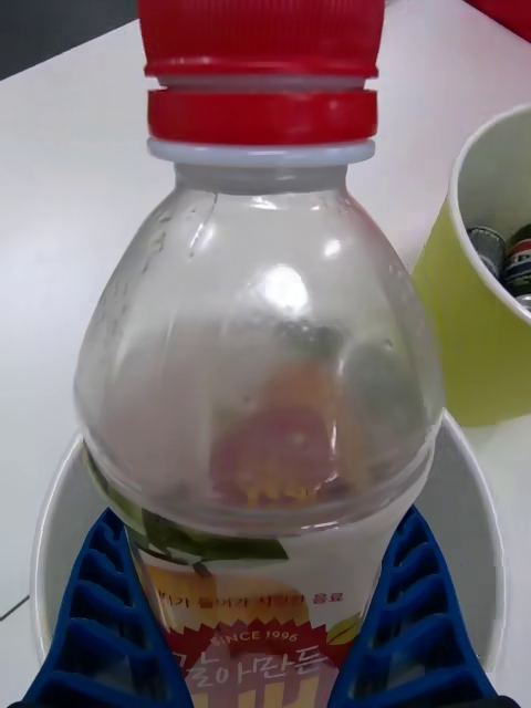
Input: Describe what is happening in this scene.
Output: A blue two-fingered gripper is holding a clear plastic bottle with a red cap and a printed label over a round, pale container. To the right is a yellow-green container with what look like batteries inside. Both containers rest on a light-colored surface.
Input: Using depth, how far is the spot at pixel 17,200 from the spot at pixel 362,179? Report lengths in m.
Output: 0.408 m
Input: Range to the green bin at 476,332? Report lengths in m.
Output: 0.280 m
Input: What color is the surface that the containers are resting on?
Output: White or light gray
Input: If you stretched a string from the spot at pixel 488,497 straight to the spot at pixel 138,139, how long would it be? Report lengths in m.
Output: 0.511 m
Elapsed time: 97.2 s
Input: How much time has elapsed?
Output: 97.2 s
